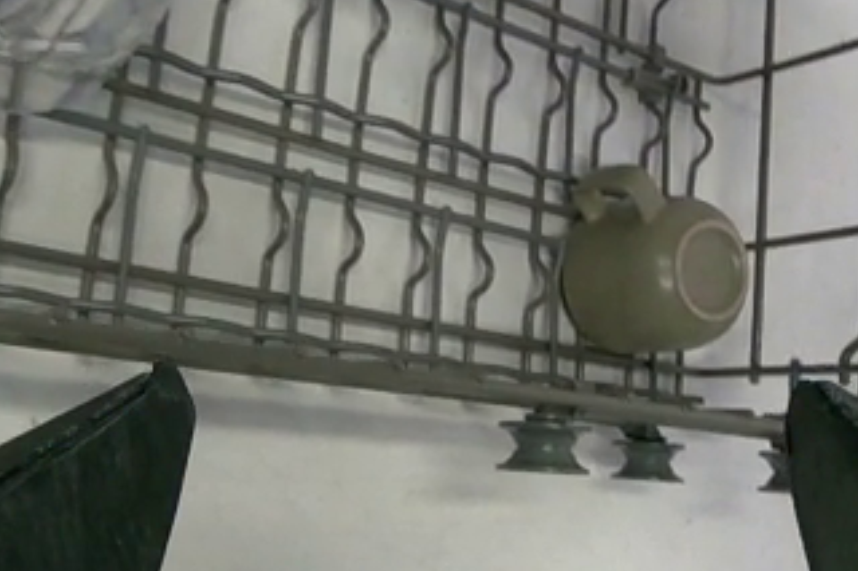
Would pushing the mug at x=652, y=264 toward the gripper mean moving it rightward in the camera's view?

No

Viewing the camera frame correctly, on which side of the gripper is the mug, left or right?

Right

